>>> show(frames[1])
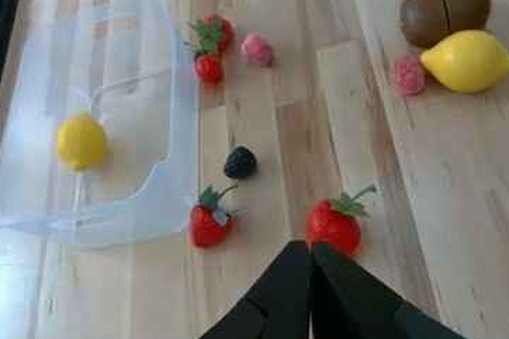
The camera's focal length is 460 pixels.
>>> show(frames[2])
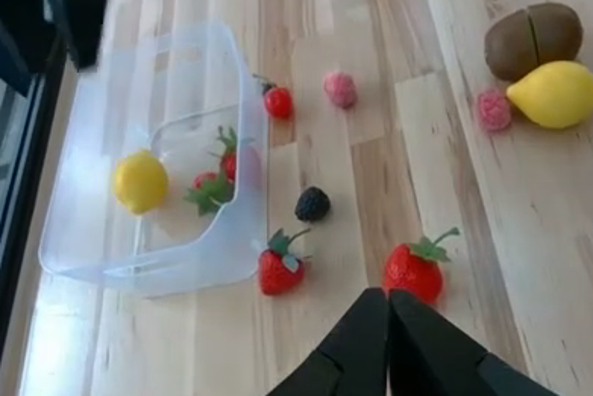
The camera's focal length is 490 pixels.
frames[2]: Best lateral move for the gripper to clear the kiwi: left.
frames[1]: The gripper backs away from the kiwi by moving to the left.
